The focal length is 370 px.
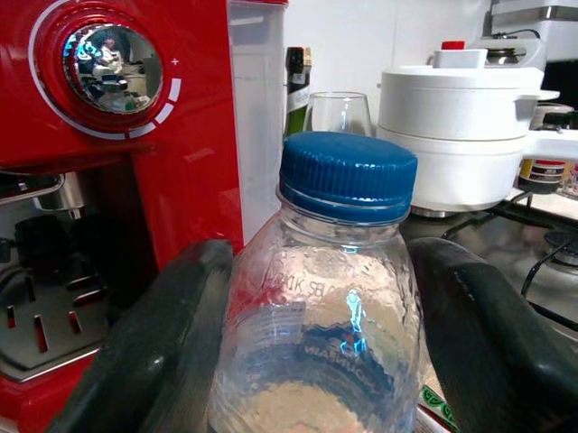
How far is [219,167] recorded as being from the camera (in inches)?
8.99

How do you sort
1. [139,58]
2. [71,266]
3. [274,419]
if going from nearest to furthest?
[274,419]
[139,58]
[71,266]

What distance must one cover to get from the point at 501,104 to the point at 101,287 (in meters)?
0.423

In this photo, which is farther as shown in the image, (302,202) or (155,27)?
(155,27)

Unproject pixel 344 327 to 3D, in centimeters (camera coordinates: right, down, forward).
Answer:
(1.2, 2.6, 8.7)

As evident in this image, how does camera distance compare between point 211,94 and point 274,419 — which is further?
point 211,94

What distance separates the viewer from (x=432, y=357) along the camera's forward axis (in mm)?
89

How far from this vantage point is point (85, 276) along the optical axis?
31.6cm

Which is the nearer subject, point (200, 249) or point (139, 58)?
point (200, 249)

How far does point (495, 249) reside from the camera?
42.0 cm

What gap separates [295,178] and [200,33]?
153 mm

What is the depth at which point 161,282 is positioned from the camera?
0.073 m

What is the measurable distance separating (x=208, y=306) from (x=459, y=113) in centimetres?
38.9

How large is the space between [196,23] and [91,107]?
70mm

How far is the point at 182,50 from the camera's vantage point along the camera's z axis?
0.621 feet

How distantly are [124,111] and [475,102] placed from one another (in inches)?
13.57

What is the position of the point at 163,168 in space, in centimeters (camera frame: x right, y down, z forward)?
(-7.4, -2.8, 21.0)

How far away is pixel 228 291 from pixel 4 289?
314mm

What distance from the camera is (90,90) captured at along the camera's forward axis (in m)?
0.164

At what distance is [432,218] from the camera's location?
47.4cm

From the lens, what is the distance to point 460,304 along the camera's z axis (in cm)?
7.1

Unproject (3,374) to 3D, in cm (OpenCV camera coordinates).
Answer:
(-17.9, 9.8, 22.7)

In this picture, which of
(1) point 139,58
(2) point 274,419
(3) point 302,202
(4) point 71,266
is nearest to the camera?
(3) point 302,202
